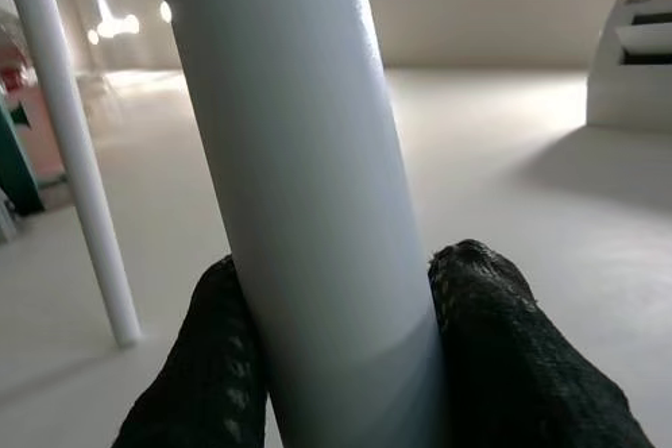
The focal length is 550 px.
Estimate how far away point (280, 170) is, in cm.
6.7
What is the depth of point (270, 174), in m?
0.07
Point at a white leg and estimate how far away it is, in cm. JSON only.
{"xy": [274, 30], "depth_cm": 6.3}
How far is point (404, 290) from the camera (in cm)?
7.1
